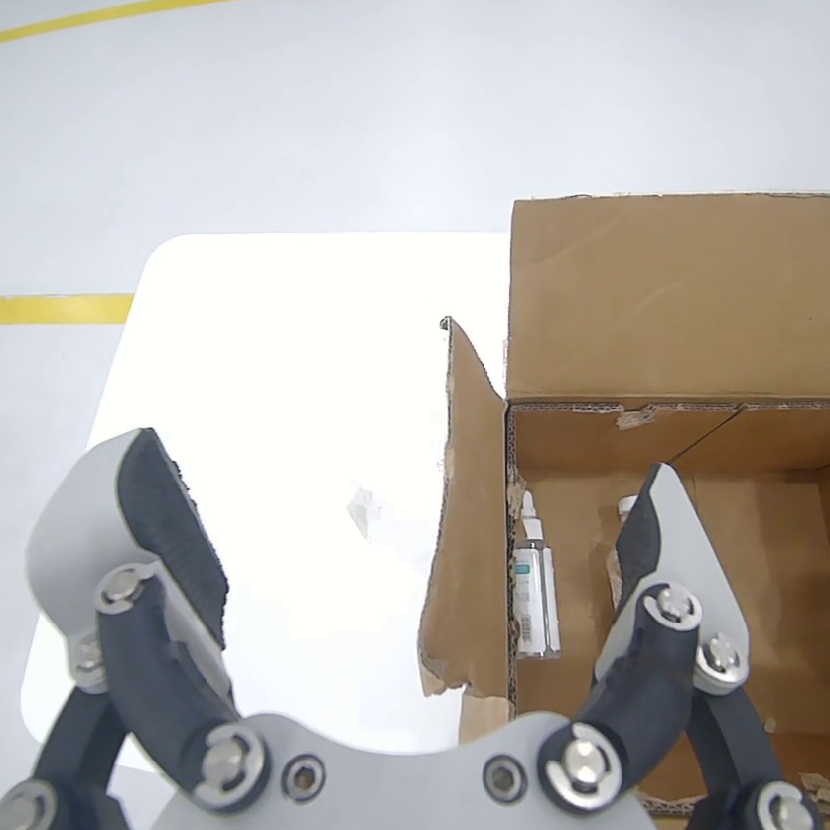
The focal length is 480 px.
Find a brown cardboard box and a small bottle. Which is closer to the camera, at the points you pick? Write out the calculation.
Brown cardboard box: pixel (804, 353), depth ≈ 28.0 cm
Small bottle: pixel (534, 565), depth ≈ 39.9 cm
Compare the depths: 28.0 < 39.9
Closer: brown cardboard box
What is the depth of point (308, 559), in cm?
46.3
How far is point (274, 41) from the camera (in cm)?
161.5
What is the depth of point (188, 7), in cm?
173.9
